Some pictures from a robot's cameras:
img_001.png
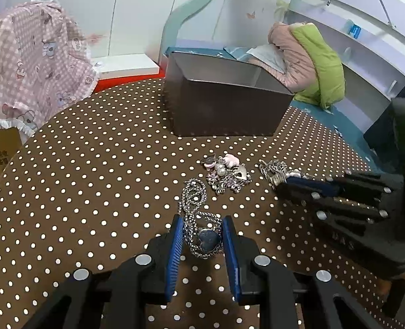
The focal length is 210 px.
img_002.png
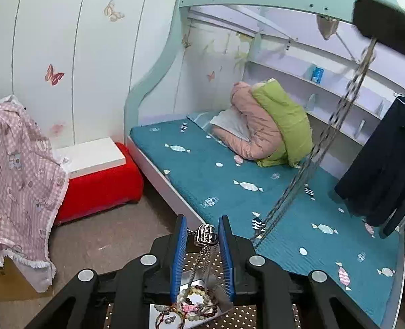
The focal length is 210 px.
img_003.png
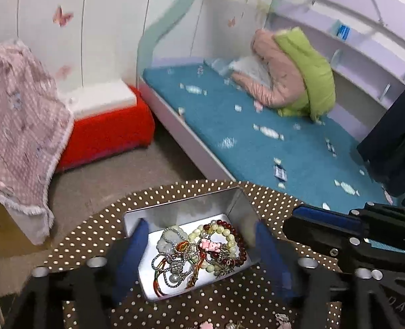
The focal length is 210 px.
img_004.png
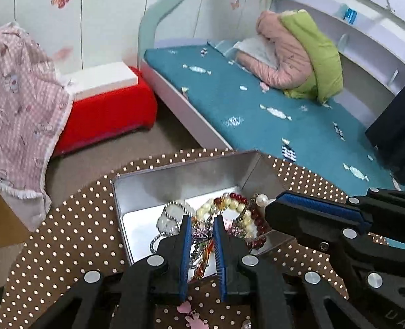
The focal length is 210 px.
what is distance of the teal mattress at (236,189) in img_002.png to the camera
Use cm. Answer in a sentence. It's 109.6 centimeters away.
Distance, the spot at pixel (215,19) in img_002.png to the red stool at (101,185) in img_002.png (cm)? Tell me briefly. Somewhere around 145.0 centimeters.
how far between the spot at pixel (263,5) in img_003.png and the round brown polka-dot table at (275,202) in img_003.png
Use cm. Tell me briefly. Looks like 182.8 centimeters.
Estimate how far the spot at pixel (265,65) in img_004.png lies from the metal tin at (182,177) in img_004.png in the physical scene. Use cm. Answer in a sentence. It comes to 120.4 centimeters.
